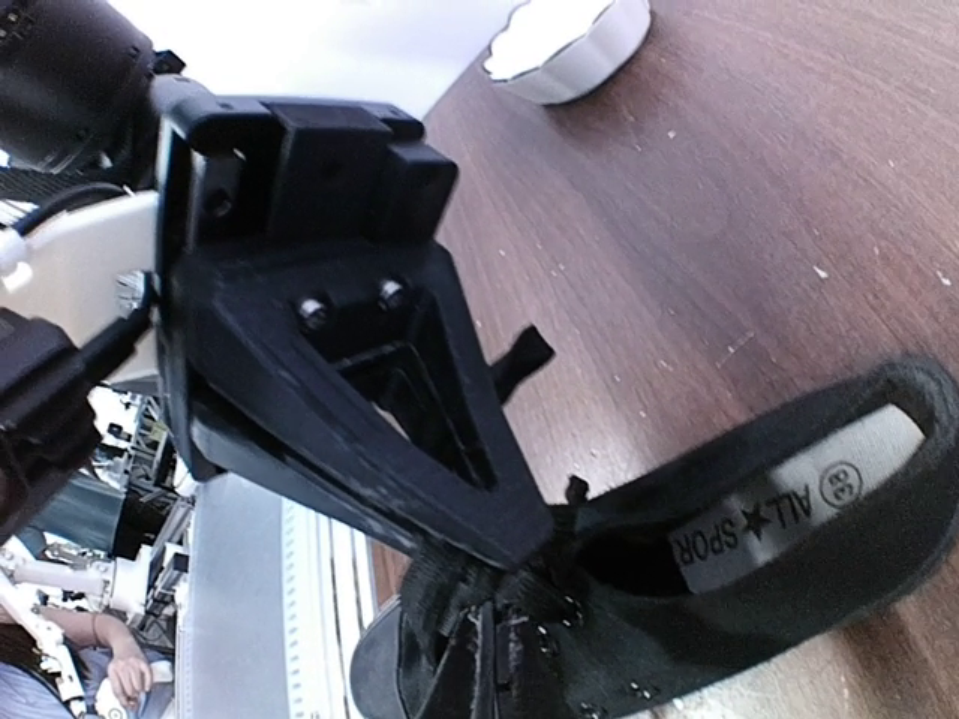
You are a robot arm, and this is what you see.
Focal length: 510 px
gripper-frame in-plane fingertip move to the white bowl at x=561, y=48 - 43 mm to the right / 152 mm up
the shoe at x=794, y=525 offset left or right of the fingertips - 85 mm to the right
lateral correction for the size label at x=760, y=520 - 78 mm to the right
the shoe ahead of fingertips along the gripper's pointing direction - 28 mm
